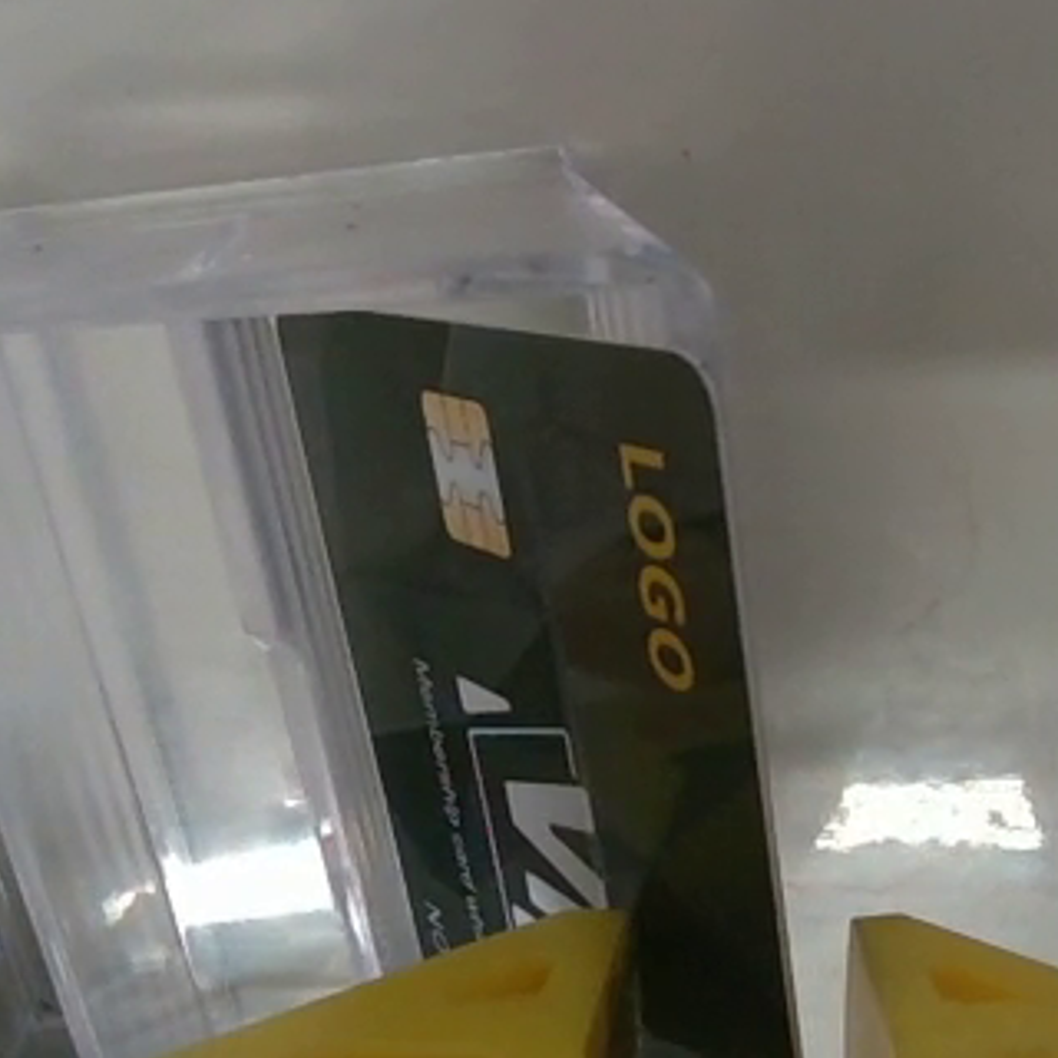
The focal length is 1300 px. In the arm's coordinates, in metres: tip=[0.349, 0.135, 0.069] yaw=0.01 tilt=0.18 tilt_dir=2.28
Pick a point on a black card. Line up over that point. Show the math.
Black card: at (520, 484)
Going straight down, the gripper lands at: (743, 973)
Error right in the image ≈ -0.019 m
Error up in the image ≈ 0.032 m
Image right, in the arm's axes = (cos(yaw), sin(yaw)) = (cos(0.01), sin(0.01)) = (1.000, 0.010)
Image up, in the arm's axes = (-sin(yaw), cos(yaw)) = (-0.010, 1.000)
Move = error right × image right + error up × image up = -0.019 × (1.000, 0.010) + 0.032 × (-0.010, 1.000) = (-0.019, 0.032) m
New position = tip + move = (0.349, 0.135) + (-0.019, 0.032) = (0.330, 0.167) m
Length of the move = √((-0.019)² + 0.032²) = 0.037 m
Lined up before the move (within 0.02 m)? 0.037 ≥ 0.02, so no
